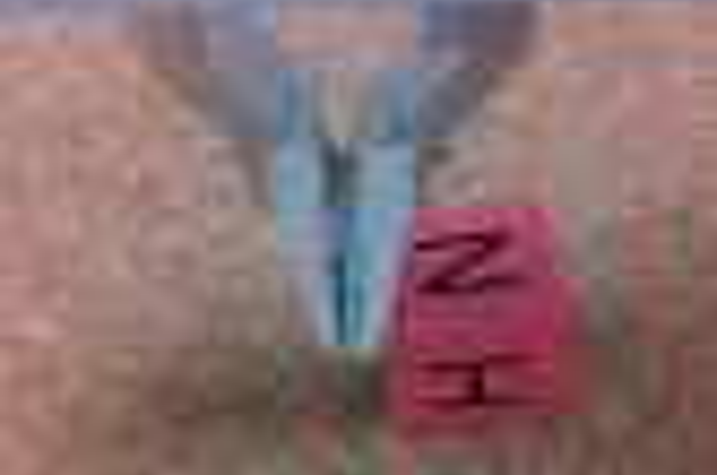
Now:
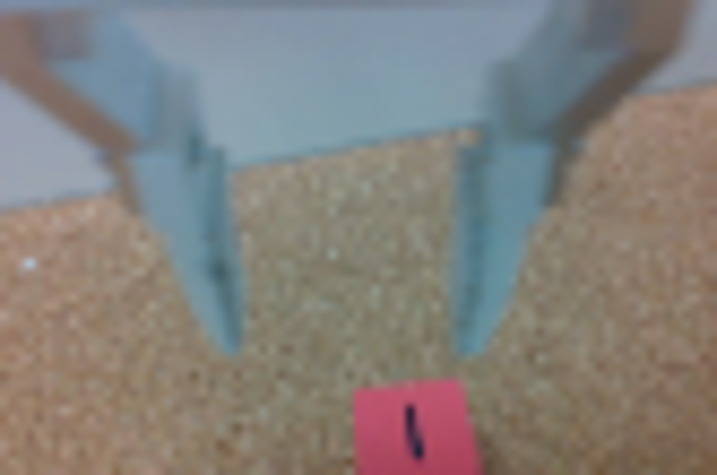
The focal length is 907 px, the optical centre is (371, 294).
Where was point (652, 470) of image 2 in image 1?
out of view
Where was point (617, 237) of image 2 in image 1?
out of view
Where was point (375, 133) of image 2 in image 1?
out of view
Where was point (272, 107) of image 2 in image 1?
out of view
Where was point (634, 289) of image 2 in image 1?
out of view
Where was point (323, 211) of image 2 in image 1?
out of view
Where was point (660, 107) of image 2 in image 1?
out of view
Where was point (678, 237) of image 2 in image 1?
out of view
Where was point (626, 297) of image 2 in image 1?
out of view
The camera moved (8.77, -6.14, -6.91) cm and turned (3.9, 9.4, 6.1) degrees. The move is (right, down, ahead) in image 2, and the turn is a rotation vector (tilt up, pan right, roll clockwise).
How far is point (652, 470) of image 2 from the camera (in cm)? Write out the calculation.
In image 1: out of view, so can't triangulate
Estimated depth ≈ 29.5 cm
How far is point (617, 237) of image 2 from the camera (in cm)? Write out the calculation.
In image 1: out of view, so can't triangulate
Estimated depth ≈ 36.3 cm
